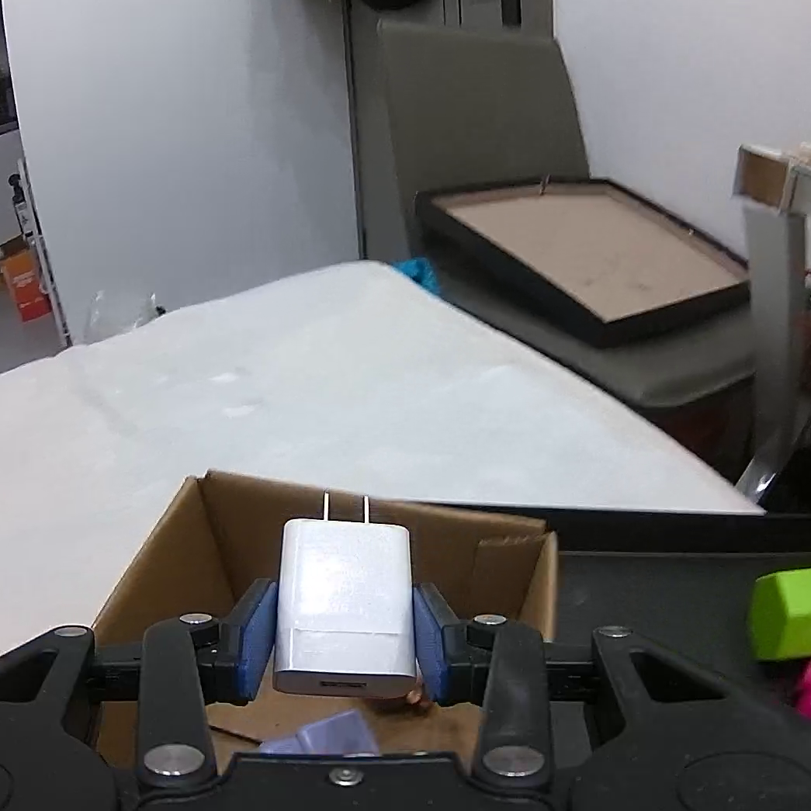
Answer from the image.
[request] With pixel columns counted from the left edge, is the black tray seen at column 546, row 298's column minus the centre column positive or negative?
[reply] positive
[request] Sweeping the green cube seen at column 805, row 613 away from the white charger seen at column 344, row 585 means moving it which way in the image, right or left?
[reply] right
[request] Shifting my gaze from the white charger seen at column 344, row 585 to the green cube seen at column 805, row 613 in this shot, do my eyes move right or left?
[reply] right
